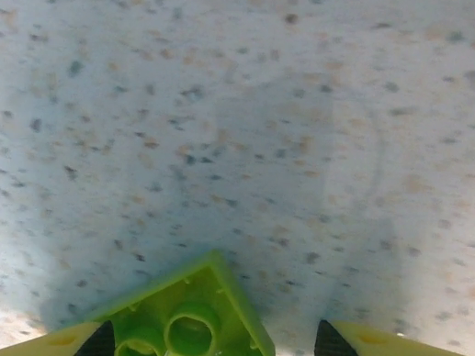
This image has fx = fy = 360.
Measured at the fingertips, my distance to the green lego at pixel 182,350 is 0.9 centimeters.
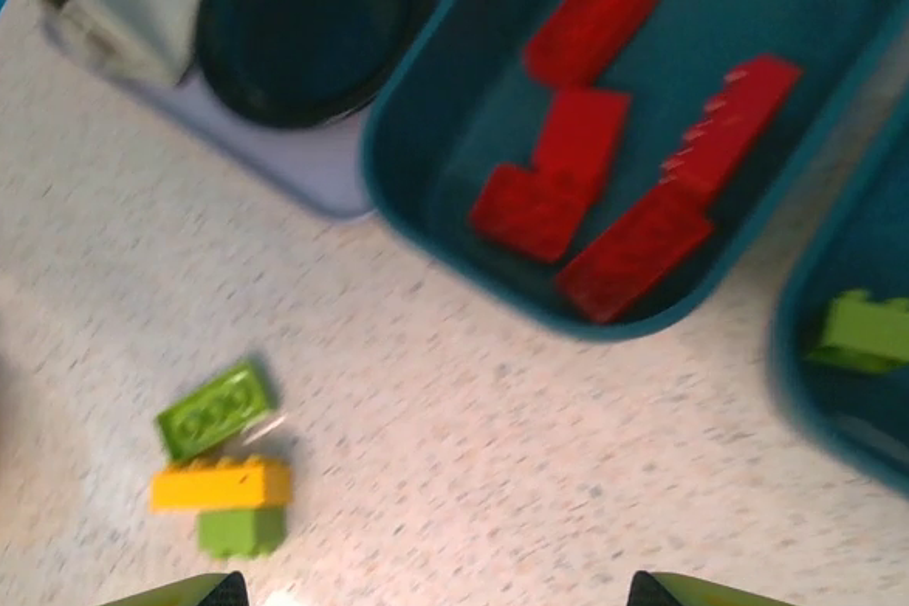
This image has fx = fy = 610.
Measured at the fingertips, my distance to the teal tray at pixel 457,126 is 27.1 centimeters.
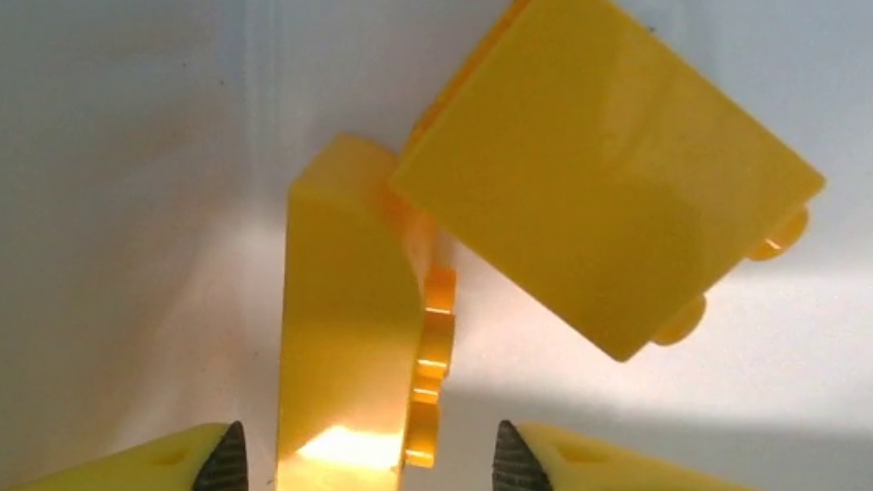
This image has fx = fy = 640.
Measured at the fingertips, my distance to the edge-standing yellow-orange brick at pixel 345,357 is 1.7 centimeters.
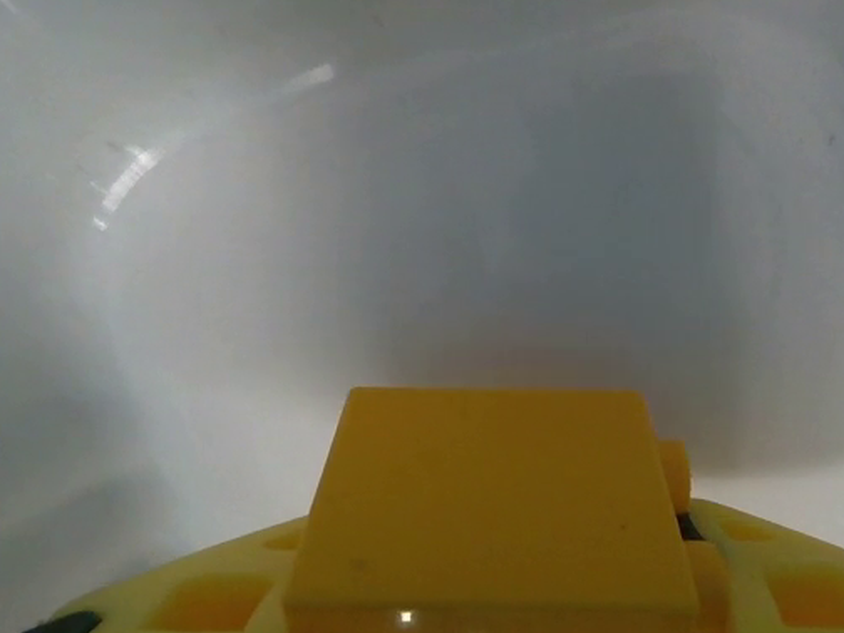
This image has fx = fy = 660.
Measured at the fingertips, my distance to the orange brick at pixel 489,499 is 2.5 centimeters.
